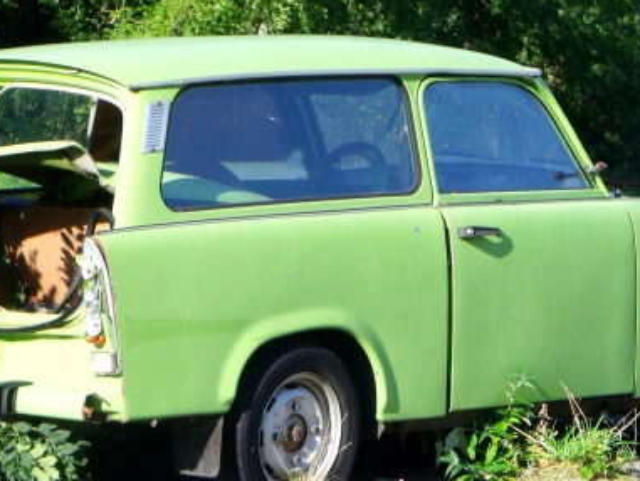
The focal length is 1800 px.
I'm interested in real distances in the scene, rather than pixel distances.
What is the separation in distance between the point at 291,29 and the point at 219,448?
13.4 meters

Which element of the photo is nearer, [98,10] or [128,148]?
[128,148]

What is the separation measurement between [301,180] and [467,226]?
712 millimetres

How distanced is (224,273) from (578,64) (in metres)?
21.9

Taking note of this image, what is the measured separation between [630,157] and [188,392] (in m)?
26.9

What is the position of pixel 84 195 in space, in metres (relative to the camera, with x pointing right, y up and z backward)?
(-0.99, 0.19, -7.57)

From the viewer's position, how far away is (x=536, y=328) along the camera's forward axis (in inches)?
296

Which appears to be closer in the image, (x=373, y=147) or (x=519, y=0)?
(x=373, y=147)

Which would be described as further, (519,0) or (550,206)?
(519,0)

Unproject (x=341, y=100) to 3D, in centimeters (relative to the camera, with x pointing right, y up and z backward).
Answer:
(9, 57, -733)

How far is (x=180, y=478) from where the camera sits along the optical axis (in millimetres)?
7542

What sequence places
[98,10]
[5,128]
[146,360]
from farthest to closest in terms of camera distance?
[98,10] → [5,128] → [146,360]

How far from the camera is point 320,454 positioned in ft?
23.1

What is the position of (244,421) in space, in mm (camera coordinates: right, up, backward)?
(-280, -667, -6691)

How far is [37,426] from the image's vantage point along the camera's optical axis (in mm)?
6747

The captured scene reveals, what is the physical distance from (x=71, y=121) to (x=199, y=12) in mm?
10967

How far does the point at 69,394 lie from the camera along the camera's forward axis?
253 inches

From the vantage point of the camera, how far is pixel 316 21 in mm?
20929

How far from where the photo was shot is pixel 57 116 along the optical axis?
7.44 meters

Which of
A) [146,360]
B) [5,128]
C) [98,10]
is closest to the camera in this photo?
[146,360]

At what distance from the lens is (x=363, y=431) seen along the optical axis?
283 inches

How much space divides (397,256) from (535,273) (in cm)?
73

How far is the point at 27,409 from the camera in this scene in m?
6.55
